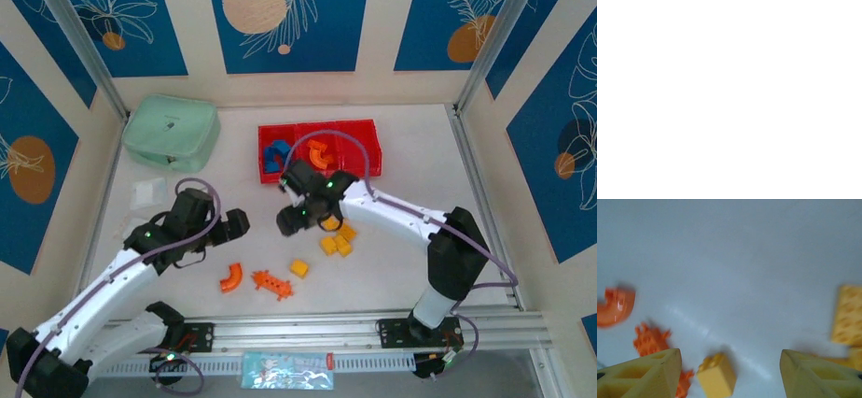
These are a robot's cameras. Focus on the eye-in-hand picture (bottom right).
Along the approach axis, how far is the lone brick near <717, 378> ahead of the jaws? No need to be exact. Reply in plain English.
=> Only counting the approach direction, the lone brick near <717, 378> is forward of the fingertip plane by 5 cm.
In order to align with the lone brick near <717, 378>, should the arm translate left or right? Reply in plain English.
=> The lateral correction needed for the lone brick near <717, 378> is to the left.
